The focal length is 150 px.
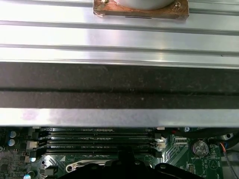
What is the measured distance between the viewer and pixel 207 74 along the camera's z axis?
0.05 m

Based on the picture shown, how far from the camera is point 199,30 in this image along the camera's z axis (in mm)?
250

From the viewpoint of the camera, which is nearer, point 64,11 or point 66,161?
point 66,161

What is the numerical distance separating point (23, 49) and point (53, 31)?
0.175 feet

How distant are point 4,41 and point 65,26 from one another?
94 mm

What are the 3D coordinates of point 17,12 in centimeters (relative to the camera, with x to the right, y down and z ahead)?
(-16.3, -12.6, 23.4)

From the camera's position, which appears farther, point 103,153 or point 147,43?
point 147,43

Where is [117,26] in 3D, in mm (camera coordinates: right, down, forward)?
(-4, -106, 240)

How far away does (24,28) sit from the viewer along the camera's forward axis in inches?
9.03

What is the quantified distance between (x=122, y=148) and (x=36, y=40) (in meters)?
0.20

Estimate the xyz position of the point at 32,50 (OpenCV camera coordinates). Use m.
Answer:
(-0.134, -0.063, 0.224)

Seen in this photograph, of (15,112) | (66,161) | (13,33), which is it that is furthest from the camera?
(13,33)

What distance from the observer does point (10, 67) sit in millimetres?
42

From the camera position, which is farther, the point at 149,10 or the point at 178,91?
the point at 149,10

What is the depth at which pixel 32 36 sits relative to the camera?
0.23 metres

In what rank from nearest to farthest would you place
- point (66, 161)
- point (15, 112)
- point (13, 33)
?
point (15, 112) < point (66, 161) < point (13, 33)

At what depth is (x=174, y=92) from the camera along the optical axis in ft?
0.15

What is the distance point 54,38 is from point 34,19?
4.8 cm

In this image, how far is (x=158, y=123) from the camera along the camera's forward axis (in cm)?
4.4

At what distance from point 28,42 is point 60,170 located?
0.630 feet

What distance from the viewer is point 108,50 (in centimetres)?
23.4

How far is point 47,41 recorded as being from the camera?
229 mm

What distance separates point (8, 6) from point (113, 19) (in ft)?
0.56
